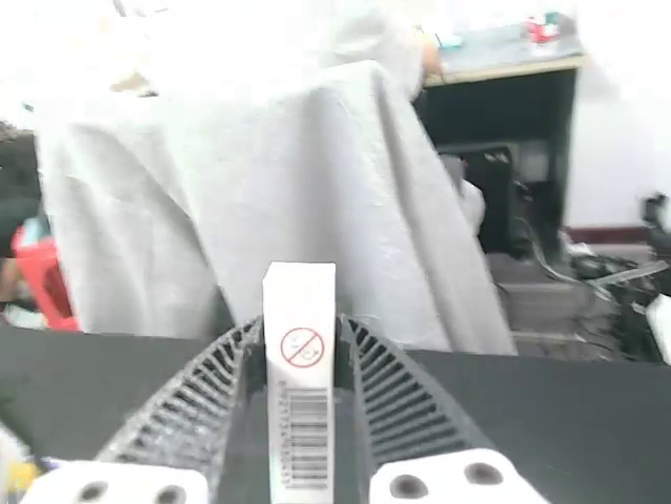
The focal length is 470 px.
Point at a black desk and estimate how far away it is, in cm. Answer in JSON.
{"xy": [587, 421], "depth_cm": 35.0}
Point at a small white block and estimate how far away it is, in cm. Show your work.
Location: (301, 305)
Opposite edges: (267, 383), (333, 383)
Size in the image = 333 - 267 = 66 px
Physical size: about 1.7 cm
Distance = focal length * physical size / size in the image = 470 * 1.7 / 66 = 12.1 cm
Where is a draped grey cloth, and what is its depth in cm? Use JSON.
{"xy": [263, 179], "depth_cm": 52.2}
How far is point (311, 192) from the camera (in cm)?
52.7
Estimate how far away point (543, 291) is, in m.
1.382
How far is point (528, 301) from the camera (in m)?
1.361
